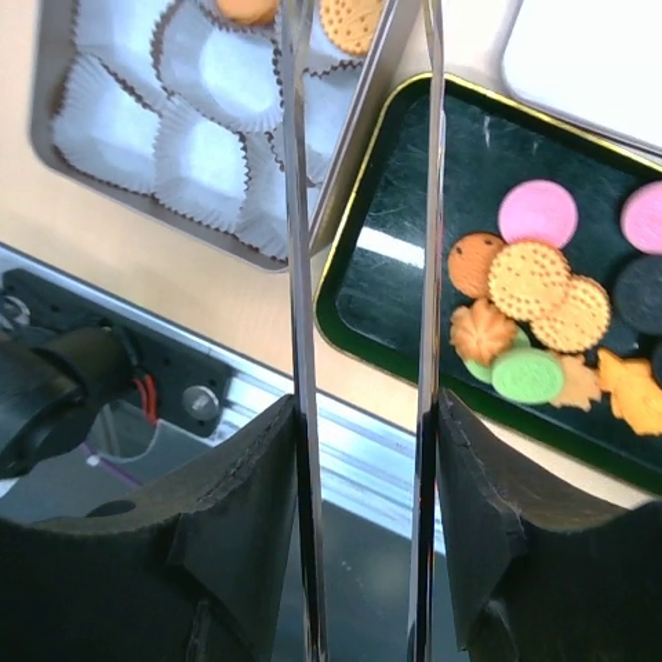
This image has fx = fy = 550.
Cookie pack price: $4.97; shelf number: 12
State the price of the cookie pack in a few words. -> $4.97
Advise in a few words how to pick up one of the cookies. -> Grip gently to avoid crumbling.
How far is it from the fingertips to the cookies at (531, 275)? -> 0.20 meters.
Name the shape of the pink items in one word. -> Round
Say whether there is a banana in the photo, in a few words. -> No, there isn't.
